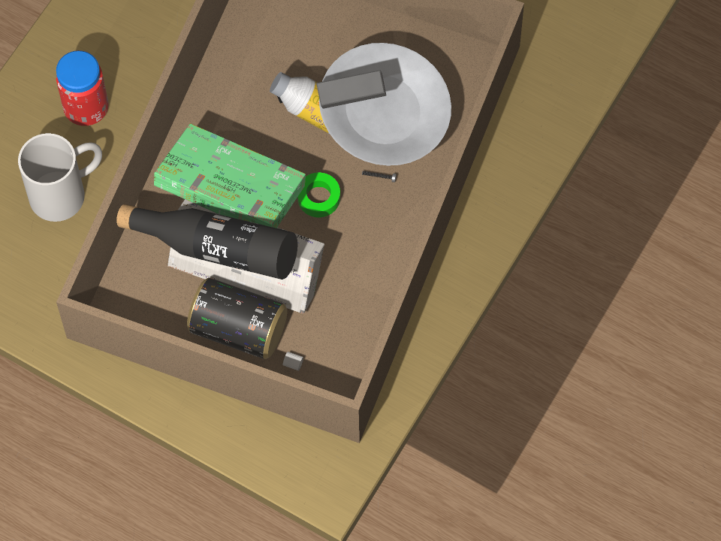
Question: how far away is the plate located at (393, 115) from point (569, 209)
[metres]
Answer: 1.02

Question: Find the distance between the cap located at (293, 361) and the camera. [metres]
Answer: 3.35

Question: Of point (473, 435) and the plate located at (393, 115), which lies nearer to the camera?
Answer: plate located at (393, 115)

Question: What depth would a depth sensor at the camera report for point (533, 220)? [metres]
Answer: 3.45

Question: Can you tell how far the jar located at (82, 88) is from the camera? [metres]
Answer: 3.41

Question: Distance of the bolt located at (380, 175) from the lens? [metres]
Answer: 3.47

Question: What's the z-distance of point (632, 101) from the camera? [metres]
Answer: 4.51

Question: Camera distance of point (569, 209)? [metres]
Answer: 4.43

